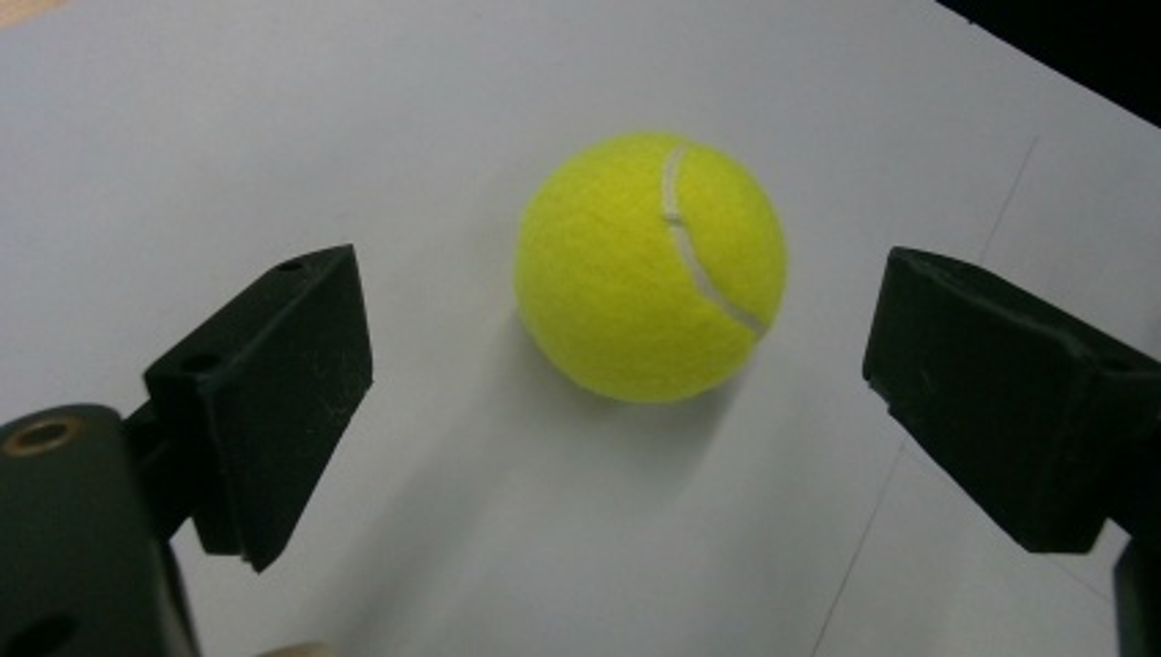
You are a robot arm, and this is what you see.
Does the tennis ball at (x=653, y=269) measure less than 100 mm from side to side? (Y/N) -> Y
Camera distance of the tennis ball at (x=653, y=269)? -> 0.120 m
